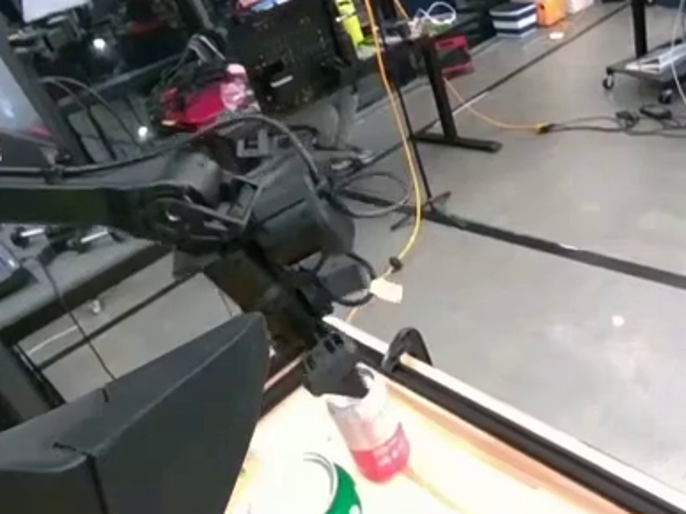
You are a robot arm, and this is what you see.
How much distance separates the camera from pixel column 307, row 234? Round it. 48 cm
Pixel column 190, row 506 or pixel column 431, row 22, which one's closer? Pixel column 190, row 506
Is pixel column 367, row 130 further back in the scene than pixel column 38, row 495? Write 1 for yes and 0 for no. 1
Could you tell me how far apart pixel column 190, row 506 and pixel column 367, row 130 really are? Round it. 407 cm
Where along the depth axis is pixel column 658, row 360, counting from the camera? Round it. 165 cm
Can you tell how far pixel column 243, row 206 is from the camera? Round it. 48 cm
How far is pixel column 38, row 495 located from pixel column 658, row 360? Round it. 190 cm
